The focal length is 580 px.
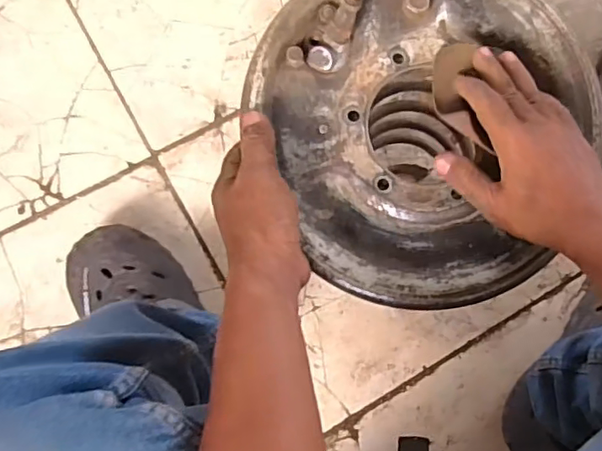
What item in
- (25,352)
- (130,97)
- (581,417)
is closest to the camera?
(25,352)

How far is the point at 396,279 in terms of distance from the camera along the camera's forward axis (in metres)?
0.42

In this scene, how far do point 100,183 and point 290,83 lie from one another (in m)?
0.42

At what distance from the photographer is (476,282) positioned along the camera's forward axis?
0.42m

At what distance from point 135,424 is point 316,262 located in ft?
0.53

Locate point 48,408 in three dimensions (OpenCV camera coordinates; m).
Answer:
(-0.116, 0.087, 0.307)

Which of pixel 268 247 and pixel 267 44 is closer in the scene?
pixel 268 247

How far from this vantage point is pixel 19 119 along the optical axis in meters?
0.80

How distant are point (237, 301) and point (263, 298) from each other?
0.02 metres

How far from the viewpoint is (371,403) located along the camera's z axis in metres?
0.70

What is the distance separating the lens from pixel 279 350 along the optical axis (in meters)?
0.36

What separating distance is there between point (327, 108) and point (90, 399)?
0.25 metres

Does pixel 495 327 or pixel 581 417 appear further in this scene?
pixel 495 327

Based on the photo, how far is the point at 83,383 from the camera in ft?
1.19

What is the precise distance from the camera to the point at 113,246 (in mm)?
705

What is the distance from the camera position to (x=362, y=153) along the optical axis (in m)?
0.44

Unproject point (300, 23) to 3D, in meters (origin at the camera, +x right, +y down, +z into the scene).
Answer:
(0.003, -0.151, 0.444)

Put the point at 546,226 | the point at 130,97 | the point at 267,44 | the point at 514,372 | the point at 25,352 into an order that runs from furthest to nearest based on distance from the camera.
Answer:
1. the point at 130,97
2. the point at 514,372
3. the point at 267,44
4. the point at 25,352
5. the point at 546,226

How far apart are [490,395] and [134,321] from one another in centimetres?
41.6

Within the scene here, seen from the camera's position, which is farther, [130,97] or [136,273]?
[130,97]

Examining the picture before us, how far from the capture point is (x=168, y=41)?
0.81m

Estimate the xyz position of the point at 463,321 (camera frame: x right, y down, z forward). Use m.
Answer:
(0.204, 0.120, 0.699)

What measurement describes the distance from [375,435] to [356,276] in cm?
34.1
